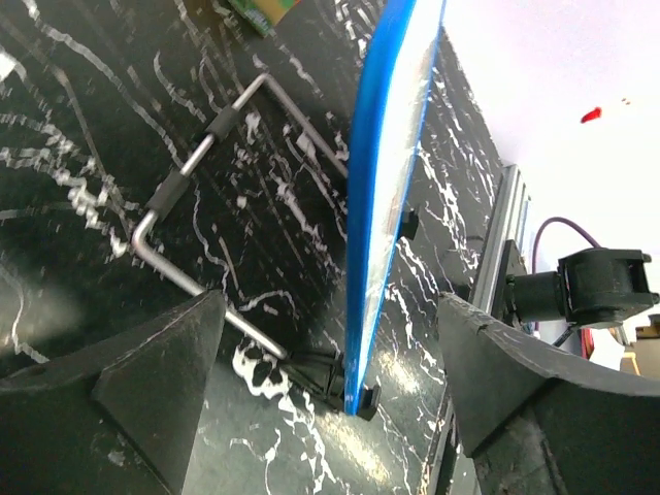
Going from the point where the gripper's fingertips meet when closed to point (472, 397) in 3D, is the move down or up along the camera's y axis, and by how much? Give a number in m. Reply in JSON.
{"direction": "down", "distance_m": 0.026}

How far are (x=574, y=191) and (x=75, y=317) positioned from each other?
2.667 feet

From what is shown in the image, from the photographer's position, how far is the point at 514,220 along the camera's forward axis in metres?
0.649

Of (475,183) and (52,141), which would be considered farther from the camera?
(475,183)

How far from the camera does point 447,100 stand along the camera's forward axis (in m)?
0.530

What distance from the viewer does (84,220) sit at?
0.168 metres

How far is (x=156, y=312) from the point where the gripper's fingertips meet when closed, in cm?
8.6

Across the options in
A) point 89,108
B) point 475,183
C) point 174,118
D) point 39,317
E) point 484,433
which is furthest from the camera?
point 475,183

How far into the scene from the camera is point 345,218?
0.307 m

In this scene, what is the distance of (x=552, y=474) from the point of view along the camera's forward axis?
0.080 m

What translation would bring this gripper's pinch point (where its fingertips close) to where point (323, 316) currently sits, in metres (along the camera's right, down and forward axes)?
(-0.004, 0.024, 0.118)

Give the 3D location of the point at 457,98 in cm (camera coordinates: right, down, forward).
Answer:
(17.7, -21.5, 56.1)

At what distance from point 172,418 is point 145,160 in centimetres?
12.8

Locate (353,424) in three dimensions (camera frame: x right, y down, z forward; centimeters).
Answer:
(1.4, 11.6, 26.8)

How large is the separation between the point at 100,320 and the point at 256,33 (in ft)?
0.693

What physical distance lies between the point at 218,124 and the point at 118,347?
0.523 feet

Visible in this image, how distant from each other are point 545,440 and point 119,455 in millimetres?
93

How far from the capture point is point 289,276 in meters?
0.251

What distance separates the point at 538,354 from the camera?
3.68 inches

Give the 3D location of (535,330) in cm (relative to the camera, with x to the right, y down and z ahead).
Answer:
(30.8, 12.0, 60.2)

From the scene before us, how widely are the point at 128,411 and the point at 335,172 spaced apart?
0.242 meters

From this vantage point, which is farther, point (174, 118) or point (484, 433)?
point (174, 118)

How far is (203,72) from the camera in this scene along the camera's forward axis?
231 millimetres

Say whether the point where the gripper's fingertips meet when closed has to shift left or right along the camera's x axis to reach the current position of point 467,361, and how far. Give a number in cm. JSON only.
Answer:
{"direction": "right", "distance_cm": 4.6}

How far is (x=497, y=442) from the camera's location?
4.11 inches

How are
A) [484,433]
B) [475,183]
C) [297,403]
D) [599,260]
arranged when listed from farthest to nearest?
[475,183]
[599,260]
[297,403]
[484,433]

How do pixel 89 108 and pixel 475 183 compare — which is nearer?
pixel 89 108
